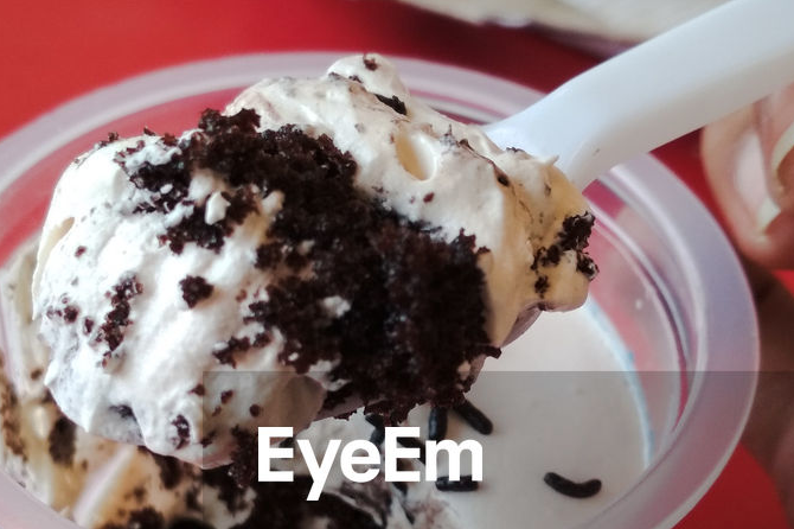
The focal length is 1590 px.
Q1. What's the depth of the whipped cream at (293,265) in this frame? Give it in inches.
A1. ~5.6 inches

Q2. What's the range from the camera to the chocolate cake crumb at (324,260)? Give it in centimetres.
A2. ~14.3 centimetres

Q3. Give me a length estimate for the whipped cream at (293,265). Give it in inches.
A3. ~2.0 inches

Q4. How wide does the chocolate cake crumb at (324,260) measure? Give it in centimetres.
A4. ~2.8 centimetres

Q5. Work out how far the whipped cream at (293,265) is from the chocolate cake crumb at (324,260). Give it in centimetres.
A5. ~0.3 centimetres

